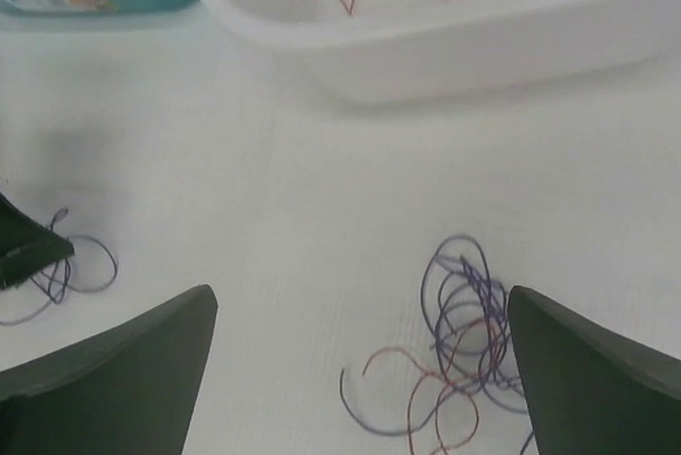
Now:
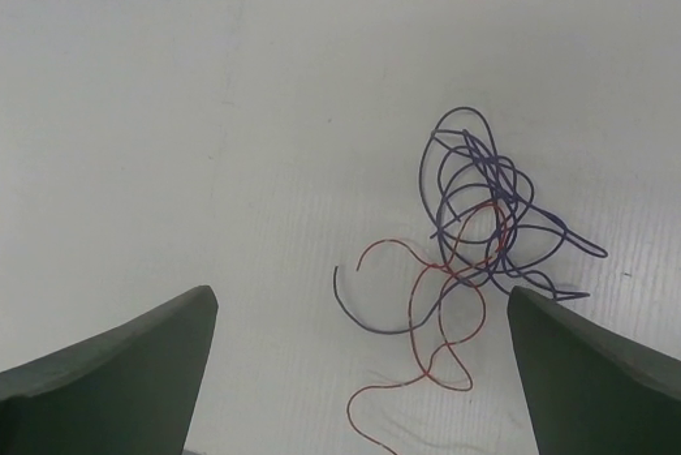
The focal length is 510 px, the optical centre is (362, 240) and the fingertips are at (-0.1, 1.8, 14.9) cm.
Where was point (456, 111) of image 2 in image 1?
[455, 238]
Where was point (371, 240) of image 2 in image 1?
[376, 347]
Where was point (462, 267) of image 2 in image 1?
[458, 377]
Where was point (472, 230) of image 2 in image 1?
[467, 343]
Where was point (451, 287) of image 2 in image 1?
[447, 395]
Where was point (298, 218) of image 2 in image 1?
[310, 324]
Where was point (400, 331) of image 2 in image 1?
[399, 434]
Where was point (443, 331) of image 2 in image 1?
[439, 435]
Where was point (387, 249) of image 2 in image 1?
[390, 357]
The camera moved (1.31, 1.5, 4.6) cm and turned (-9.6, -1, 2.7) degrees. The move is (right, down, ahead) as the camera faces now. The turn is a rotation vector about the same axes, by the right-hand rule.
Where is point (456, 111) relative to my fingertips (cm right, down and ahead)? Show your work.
Match in image 1: (455, 238)
Lens distortion: small
Corrected for the turn = (455, 238) rotated by (9.6, 1, -2.7) degrees = (464, 147)
Parallax in y = 147 − 111 = 36 px
Pixels from centre = 147 − 240 = -93 px
Depth = (focal length × move down − pixels from centre × move ahead) / parallax = (510 × 1.5 − (-93) × 4.6) / 36 = (765 − (-427.8)) / 36 = 1192.8 / 36 = 33.1 cm
Right of the camera = (x − centre x) × depth / focal length = (456 − 362) × 33.1 / 510 = 6.1 cm
Down from the camera = (y − centre y) × depth / focal length = (111 − 240) × 33.1 / 510 = -8.4 cm
From the fingertips = (right, down, depth) − fingertips = (6.1, -8.4, 33.1) − (-0.1, 1.8, 14.9) = (6.2, -10.2, 18.2) cm
Is that point where the fingertips would close? no
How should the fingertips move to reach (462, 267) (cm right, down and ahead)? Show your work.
Match in image 1: (458, 377)
Lens distortion: small
Corrected for the turn = (458, 377) rotated by (9.6, 1, -2.7) degrees = (469, 284)
Parallax in y = 284 − 267 = 17 px
Pixels from centre = 284 − 240 = 44 px
Depth = (focal length × move down − pixels from centre × move ahead) / parallax = (510 × 1.5 − 44 × 4.6) / 17 = (765 − 202.4) / 17 = 562.6 / 17 = 33.1 cm
Right of the camera = (x − centre x) × depth / focal length = (462 − 362) × 33.1 / 510 = 6.5 cm
Down from the camera = (y − centre y) × depth / focal length = (267 − 240) × 33.1 / 510 = 1.8 cm
From the fingertips = (right, down, depth) − fingertips = (6.5, 1.8, 33.1) − (-0.1, 1.8, 14.9) = (6.6, 0.0, 18.2) cm
Is that point where the fingertips would close? no
